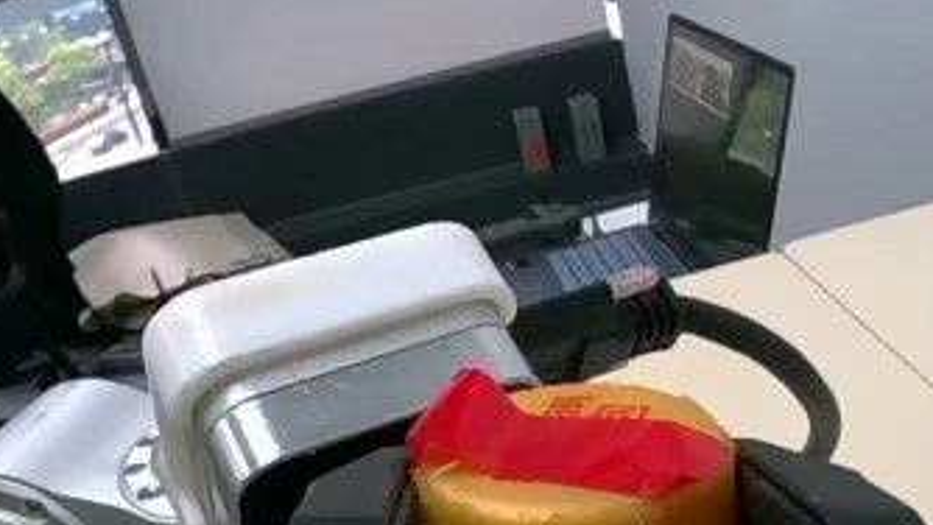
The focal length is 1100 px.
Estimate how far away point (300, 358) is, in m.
0.130
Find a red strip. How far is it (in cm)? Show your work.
Pixel: (476, 428)
Endpoints: (424, 414), (724, 464)
Apparent size = √((724 - 424)² + (464 - 414)²) = 304 px
Physical size ≈ 2.8 cm
Distance from the camera = focal length × physical size / apparent size = 1100 × 2.8 / 304 = 10.1 cm
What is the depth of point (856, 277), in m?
0.635
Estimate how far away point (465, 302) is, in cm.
13.7
